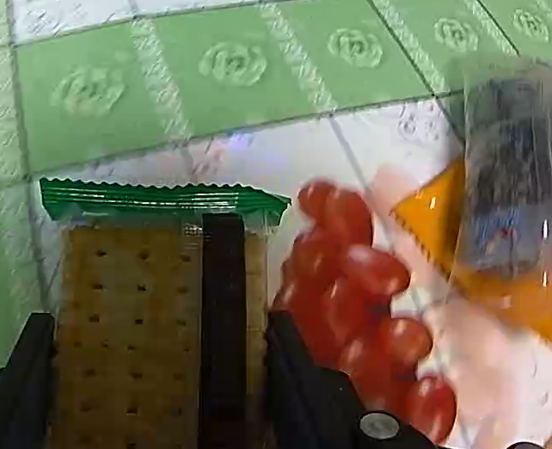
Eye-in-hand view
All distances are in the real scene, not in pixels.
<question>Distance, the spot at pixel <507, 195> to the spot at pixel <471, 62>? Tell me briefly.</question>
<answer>~8.8 cm</answer>
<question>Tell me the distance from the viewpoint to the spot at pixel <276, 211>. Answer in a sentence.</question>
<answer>The depth is 12.3 cm.</answer>
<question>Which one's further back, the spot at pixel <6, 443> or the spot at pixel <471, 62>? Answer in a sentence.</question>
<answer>The spot at pixel <471, 62> is deeper.</answer>
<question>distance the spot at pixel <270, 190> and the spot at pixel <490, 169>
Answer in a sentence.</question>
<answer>I'd say 6.3 cm.</answer>
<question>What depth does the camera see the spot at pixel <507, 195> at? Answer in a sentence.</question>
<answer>It's 13.2 cm away.</answer>
